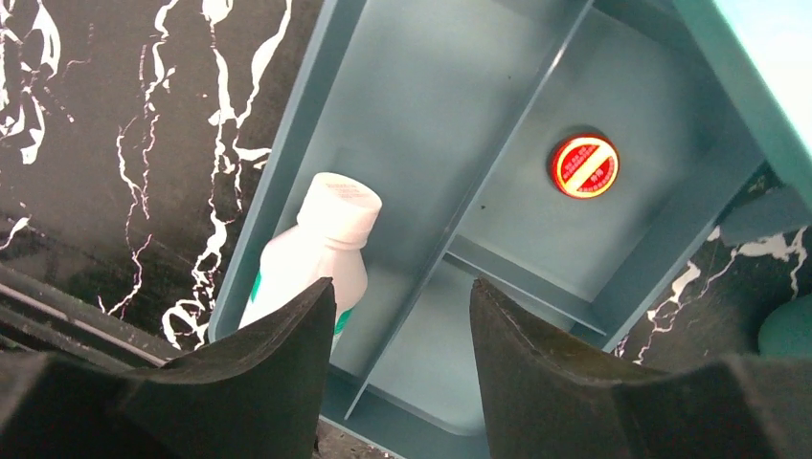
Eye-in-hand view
[request] If the photo were flipped upside down, which of the small red round disc @ (584, 164) or the bottle @ (315, 244) would end up nearer the top edge?
[reply] the bottle
[request] Sweeping the bottle @ (315, 244) away from the small red round disc @ (584, 164) means moving it which way in the image, left or right?
[reply] left
[request] If this shot were printed on clear film and looked at from the front, would the bottle @ (315, 244) appear on the right or left of the small red round disc @ (584, 164)?
[reply] left
[request] If y increases upward from the bottom of the image, is the y of the bottle @ (315, 244) minus the y of the small red round disc @ (584, 164) positive or negative?
[reply] negative
